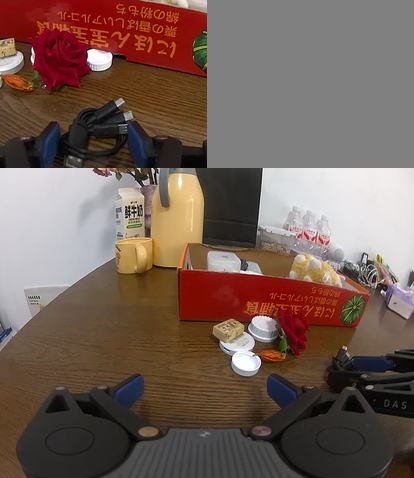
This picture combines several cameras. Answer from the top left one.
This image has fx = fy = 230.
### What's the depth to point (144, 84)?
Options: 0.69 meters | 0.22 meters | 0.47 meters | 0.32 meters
0.22 meters

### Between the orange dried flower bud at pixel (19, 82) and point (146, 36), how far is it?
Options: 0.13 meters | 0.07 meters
0.13 meters

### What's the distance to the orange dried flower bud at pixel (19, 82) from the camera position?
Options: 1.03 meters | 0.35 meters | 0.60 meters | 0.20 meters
0.20 meters

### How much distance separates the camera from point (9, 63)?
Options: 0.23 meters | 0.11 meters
0.23 meters

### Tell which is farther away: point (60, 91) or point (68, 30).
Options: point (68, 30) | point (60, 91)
point (68, 30)

